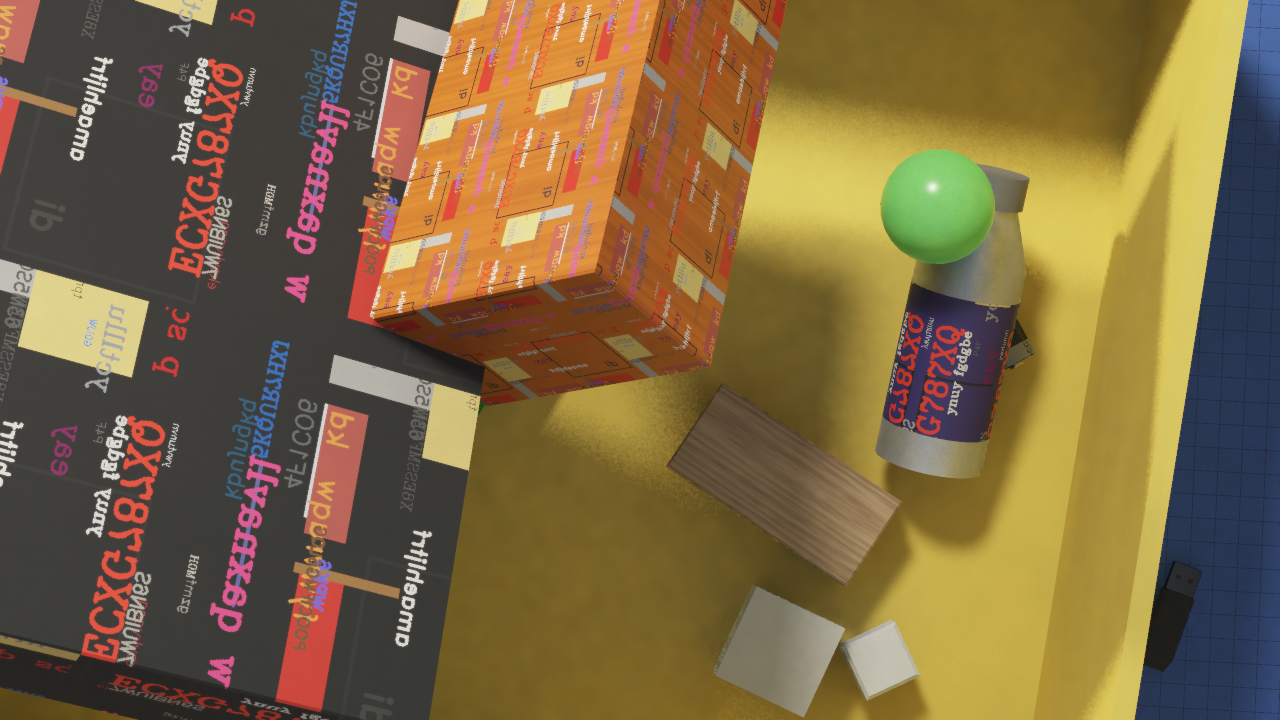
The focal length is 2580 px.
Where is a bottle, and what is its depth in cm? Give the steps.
Location: (957, 347)
Edge pixels: (905, 308), (1012, 331)
Size in the image = sqrt((1012 - 905)**2 + (331 - 308)**2) = 109 px
True size ~ 4.3 cm
Depth = focal length * true size / size in the image = 2580 * 4.3 / 109 = 101.8 cm
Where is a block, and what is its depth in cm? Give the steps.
Location: (784, 484)
Edge pixels: (694, 425), (874, 544)
Size in the image = sqrt((874 - 694)**2 + (544 - 425)**2) = 216 px
True size ~ 8.6 cm
Depth = focal length * true size / size in the image = 2580 * 8.6 / 216 = 102.7 cm
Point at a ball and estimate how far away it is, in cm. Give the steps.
Location: (937, 206)
Edge pixels: (880, 206), (994, 206)
Size in the image = 994 - 880 = 114 px
True size ~ 4.3 cm
Depth = focal length * true size / size in the image = 2580 * 4.3 / 114 = 97.3 cm
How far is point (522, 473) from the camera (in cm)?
106.0
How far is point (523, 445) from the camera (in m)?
1.060
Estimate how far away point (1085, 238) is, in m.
1.064
